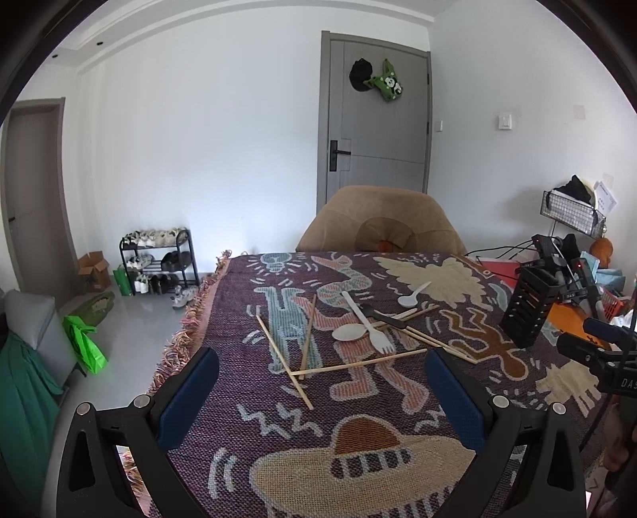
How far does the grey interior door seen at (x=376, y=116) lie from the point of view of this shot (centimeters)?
I'd say 148.2 centimeters.
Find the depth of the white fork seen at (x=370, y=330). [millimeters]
Approximately 351 millimeters.
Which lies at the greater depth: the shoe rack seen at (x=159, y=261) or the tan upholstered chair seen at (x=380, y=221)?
The more distant is the shoe rack.
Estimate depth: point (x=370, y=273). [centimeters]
That's 54.5 centimeters.
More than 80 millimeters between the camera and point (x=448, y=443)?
Yes
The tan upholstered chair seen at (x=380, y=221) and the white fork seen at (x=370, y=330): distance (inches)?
Close to 21.8 inches.
